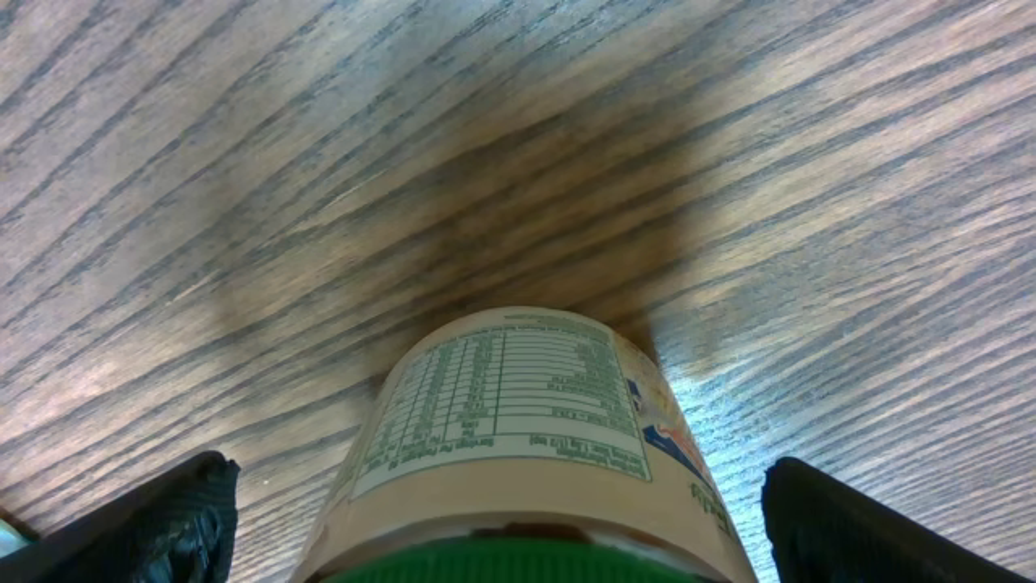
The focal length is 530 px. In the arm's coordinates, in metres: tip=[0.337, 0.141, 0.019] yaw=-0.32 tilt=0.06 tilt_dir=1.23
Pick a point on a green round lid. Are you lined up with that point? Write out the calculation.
Green round lid: pixel (458, 559)
Spot straight below the gripper: (513, 401)
Error right in the image ≈ -0.005 m
Error up in the image ≈ 0.019 m (measured parallel to the ground, though from here the point appears below the landing spot)
Image right, in the arm's axes = (cos(yaw), sin(yaw)) = (cos(-0.32), sin(-0.32)) = (0.949, -0.315)
Image up, in the arm's axes = (-sin(yaw), cos(yaw)) = (0.315, 0.949)
Move = error right * image right + error up * image up = -0.005 * (0.949, -0.315) + 0.019 * (0.315, 0.949) = (0.001, 0.020) m
New position = tip + move = (0.337, 0.141) + (0.001, 0.020) = (0.338, 0.161) m
Distance to move = sqrt(0.001^2 + 0.020^2) = 0.02002 m
Lined up (within 0.02 m)? 0.02002 >= 0.02, so no
